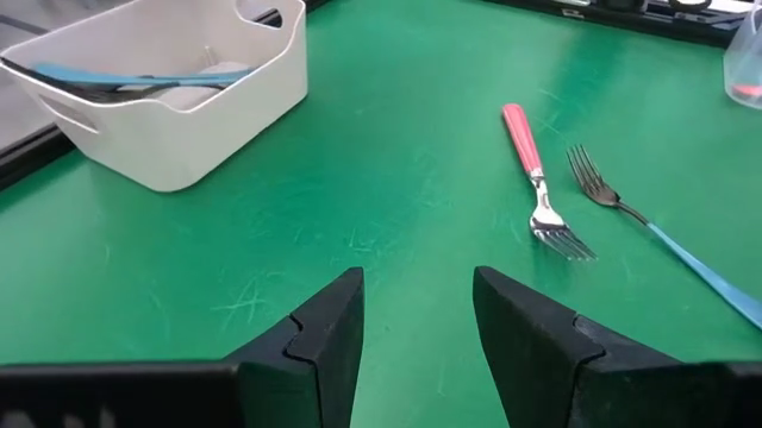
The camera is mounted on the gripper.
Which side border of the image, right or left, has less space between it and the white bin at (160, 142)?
left
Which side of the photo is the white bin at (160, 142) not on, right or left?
right
